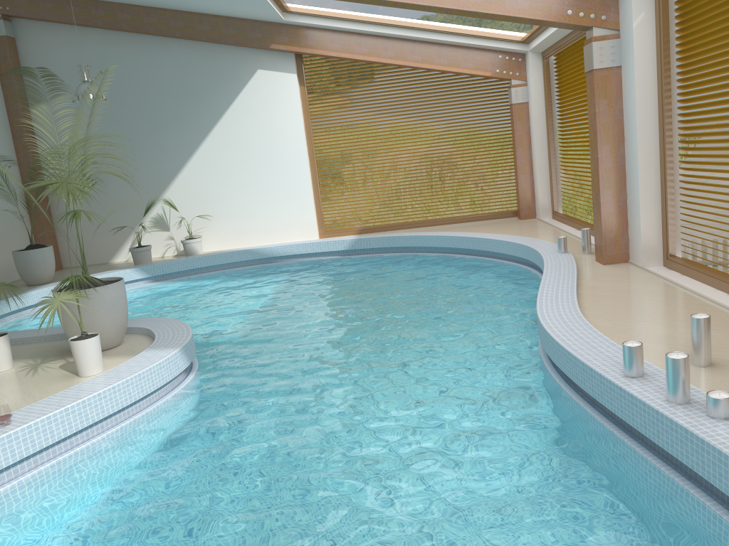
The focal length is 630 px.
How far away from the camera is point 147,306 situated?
9413 mm

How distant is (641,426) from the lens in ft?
11.5

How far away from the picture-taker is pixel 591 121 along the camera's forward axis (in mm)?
7190

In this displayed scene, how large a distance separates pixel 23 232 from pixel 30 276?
6.05 feet

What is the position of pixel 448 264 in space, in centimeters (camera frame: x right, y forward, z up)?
(133, 994, 14)

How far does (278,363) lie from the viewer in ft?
19.5

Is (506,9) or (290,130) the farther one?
(290,130)

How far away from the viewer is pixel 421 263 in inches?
405

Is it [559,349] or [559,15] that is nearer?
[559,349]

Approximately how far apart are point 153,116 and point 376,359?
8.92 meters

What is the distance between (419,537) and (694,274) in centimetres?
449

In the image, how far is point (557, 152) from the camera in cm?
1161

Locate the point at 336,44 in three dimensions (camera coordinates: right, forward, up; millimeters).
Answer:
(-524, 11763, 4264)

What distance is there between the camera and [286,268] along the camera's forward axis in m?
11.4

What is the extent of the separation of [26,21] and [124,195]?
12.4 feet

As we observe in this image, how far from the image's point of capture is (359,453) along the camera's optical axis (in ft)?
13.0

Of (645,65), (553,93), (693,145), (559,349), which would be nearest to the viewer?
(559,349)

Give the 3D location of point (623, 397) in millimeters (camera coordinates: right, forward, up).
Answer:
(1494, 3644, -721)

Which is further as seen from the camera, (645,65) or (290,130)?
(290,130)

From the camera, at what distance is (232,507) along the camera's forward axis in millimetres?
3493

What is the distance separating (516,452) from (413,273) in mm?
5908

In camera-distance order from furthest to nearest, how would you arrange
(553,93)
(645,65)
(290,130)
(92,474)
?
(290,130), (553,93), (645,65), (92,474)

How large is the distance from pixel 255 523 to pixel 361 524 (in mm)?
566
